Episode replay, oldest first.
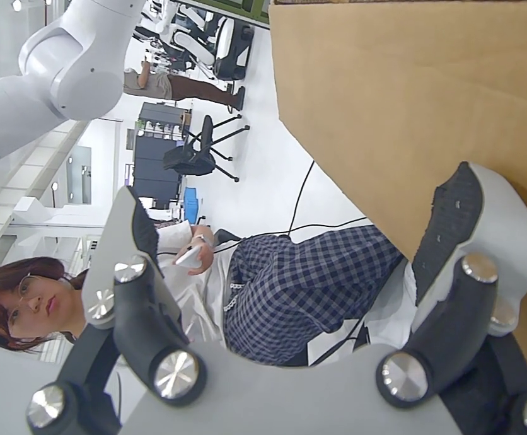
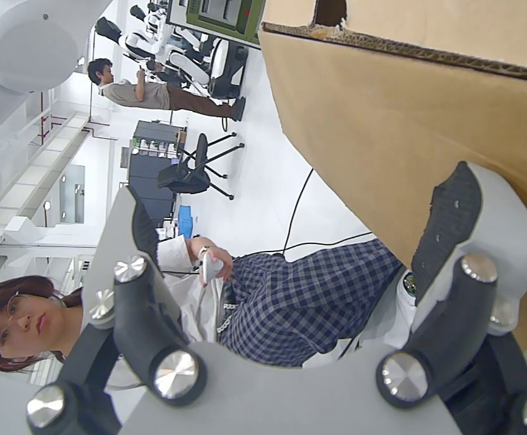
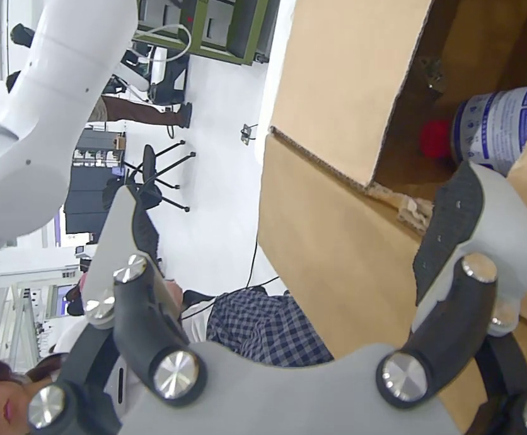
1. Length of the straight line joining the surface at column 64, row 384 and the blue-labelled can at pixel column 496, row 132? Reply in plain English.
It's about 23.6 centimeters.
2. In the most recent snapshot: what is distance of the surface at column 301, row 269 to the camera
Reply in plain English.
About 23.9 centimeters.
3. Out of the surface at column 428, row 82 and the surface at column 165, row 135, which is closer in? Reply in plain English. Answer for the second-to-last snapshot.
That's the surface at column 428, row 82.
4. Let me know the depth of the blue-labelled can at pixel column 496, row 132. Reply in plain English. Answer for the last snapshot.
I'd estimate 17.1 centimeters.
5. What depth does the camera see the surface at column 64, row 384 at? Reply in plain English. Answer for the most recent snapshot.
Around 7.7 centimeters.
